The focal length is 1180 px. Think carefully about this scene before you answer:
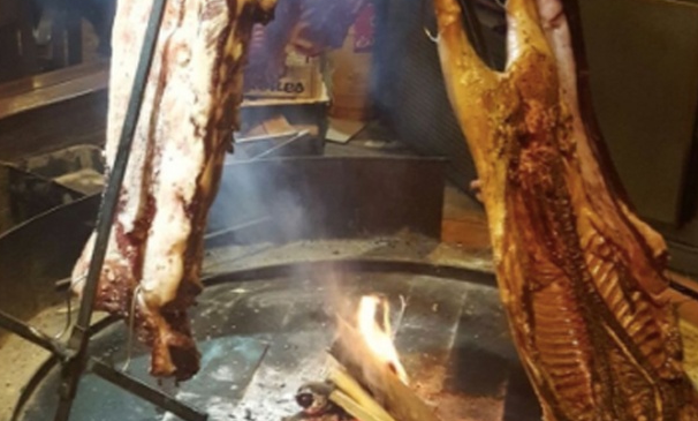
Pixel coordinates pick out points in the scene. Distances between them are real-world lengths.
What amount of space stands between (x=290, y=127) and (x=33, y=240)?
1966 mm

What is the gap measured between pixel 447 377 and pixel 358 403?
37 cm

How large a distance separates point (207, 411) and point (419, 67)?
3.20 meters

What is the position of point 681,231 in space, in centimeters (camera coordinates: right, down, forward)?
(136, 8, 478)

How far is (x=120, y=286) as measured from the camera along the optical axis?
8.24ft

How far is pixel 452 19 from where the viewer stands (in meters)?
2.41

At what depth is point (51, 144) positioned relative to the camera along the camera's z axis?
4.33 m

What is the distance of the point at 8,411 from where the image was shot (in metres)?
3.04

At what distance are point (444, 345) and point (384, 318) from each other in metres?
0.24

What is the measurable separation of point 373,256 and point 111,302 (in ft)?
5.04

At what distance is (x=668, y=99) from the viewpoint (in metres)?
4.52

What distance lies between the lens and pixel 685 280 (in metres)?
3.58

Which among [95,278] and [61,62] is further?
[61,62]

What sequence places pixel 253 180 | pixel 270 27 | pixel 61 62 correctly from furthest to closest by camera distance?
pixel 61 62 > pixel 253 180 > pixel 270 27

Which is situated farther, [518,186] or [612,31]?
[612,31]

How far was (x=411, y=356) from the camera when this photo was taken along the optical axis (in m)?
3.37

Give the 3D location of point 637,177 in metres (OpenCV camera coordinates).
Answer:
(1.17, -0.13, 4.74)

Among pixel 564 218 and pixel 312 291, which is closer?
pixel 564 218

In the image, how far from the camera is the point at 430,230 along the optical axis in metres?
4.00

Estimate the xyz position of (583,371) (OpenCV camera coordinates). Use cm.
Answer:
(47, 32, 236)

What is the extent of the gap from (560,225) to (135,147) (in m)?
0.93

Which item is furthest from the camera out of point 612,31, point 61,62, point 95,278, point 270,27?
point 61,62

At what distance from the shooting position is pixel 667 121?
4.57 metres
